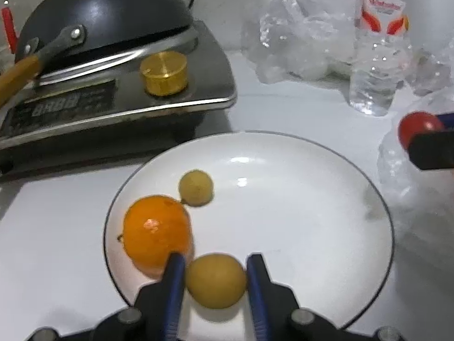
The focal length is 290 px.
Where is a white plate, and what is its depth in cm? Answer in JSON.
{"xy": [308, 216], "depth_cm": 19.2}
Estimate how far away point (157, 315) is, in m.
0.081
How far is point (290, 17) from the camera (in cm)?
33.2
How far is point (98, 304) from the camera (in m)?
0.158
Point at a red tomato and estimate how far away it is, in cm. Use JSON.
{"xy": [415, 127], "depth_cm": 11.5}
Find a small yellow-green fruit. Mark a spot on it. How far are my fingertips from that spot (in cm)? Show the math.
Where the fingertips would meet: pixel (213, 265), depth ≈ 13.1 cm
Small yellow-green fruit: pixel (195, 187), depth ≈ 19.9 cm
Ahead = object depth − fingertip depth = 19.9 − 13.1 = 6.8 cm
Right of the fingertips ≈ -1.2 cm
Down from the fingertips ≈ -3.8 cm
Distance = √(ahead² + right² + down²) = √(6.8² + (-1.2)² + (-3.8)²) = 7.9 cm
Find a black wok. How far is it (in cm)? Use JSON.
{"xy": [103, 15], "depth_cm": 28.5}
